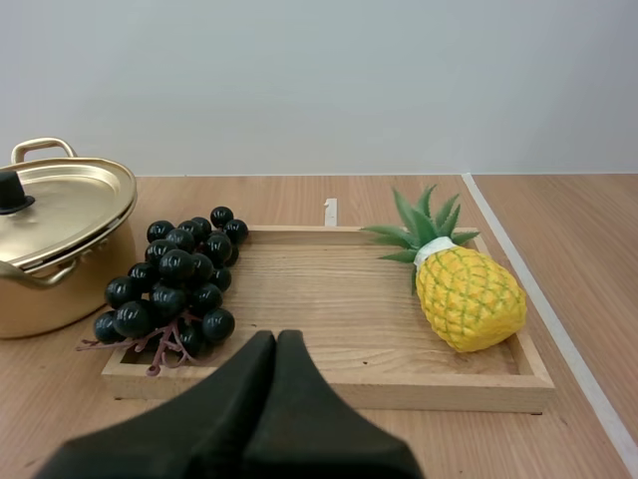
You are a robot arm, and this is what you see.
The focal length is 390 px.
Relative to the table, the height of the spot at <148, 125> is seven centimetres.
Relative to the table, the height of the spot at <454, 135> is five centimetres.
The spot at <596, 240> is zero centimetres above the table.
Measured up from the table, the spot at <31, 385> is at zero centimetres.
